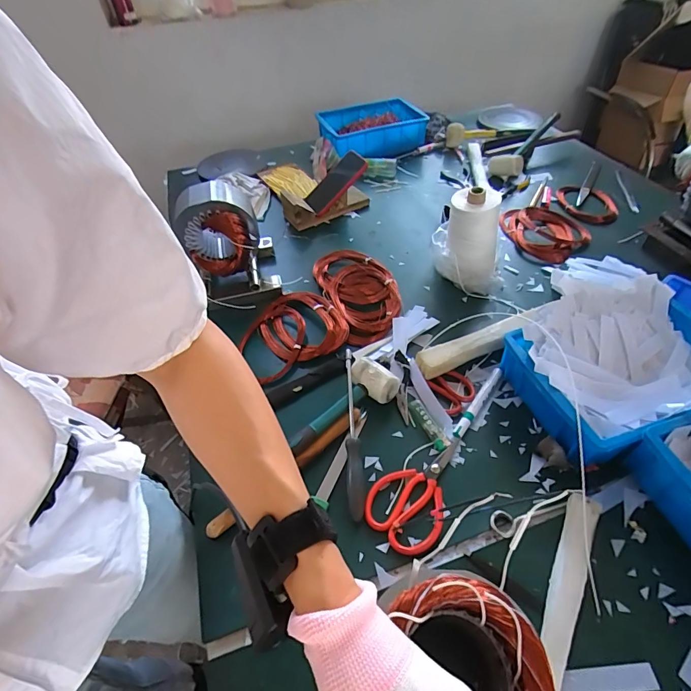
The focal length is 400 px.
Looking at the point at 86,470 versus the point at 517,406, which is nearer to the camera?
the point at 86,470

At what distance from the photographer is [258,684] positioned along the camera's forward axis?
39.9 cm

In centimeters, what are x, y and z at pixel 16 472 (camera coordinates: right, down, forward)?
(-18.7, 7.2, 22.8)

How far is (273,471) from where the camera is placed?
0.256 meters

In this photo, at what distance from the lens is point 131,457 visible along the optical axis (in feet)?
1.300

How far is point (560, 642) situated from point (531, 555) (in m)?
0.085

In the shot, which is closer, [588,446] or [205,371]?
[205,371]

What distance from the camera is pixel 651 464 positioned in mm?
459

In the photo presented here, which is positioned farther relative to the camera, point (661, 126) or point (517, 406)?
point (661, 126)

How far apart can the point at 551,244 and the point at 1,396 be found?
0.908m

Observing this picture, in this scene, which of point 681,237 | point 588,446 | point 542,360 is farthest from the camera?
point 681,237

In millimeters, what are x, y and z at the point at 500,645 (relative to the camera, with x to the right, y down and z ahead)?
(127, 245, 328)

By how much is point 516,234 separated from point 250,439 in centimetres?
78.9

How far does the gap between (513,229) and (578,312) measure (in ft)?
1.225

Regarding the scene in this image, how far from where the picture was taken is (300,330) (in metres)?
0.719

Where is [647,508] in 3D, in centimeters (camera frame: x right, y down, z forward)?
(36.5, 19.7, 48.5)

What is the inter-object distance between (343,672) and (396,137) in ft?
3.793

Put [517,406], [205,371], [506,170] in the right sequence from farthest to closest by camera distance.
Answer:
[506,170], [517,406], [205,371]

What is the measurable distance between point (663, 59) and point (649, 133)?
0.273m

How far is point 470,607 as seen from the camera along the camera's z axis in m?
0.330

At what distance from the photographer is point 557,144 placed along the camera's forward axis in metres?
1.090

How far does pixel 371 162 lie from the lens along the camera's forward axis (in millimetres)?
1032

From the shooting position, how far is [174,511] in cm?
50.7
